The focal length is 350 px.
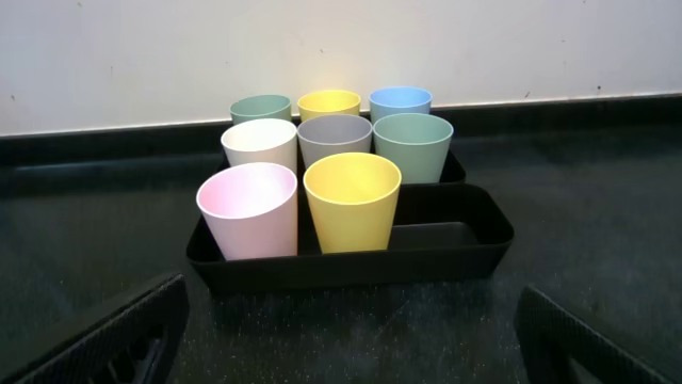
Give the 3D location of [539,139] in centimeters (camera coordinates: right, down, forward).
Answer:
(33.0, -8.6, 54.8)

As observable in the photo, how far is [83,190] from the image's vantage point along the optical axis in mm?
470

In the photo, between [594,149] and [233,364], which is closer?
[233,364]

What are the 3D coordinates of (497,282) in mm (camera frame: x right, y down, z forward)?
(141, 77, 296)

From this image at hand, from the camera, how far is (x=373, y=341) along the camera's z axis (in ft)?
0.830

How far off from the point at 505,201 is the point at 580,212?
76 millimetres

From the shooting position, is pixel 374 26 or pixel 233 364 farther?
pixel 374 26

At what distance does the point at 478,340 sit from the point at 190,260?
0.229m

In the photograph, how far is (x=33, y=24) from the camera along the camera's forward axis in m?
0.466

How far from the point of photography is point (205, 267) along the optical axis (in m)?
0.276

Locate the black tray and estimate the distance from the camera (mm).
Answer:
(352, 267), 284 mm

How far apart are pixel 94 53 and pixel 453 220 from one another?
533mm

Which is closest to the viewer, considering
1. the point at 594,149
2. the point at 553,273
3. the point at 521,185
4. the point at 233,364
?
the point at 233,364

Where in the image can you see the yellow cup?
(352, 197)

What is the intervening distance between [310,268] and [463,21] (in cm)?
38.4

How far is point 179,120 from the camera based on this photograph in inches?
21.22

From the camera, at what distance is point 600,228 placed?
35.1 cm

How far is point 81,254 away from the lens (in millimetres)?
354

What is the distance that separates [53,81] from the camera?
0.504m

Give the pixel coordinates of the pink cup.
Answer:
(247, 208)
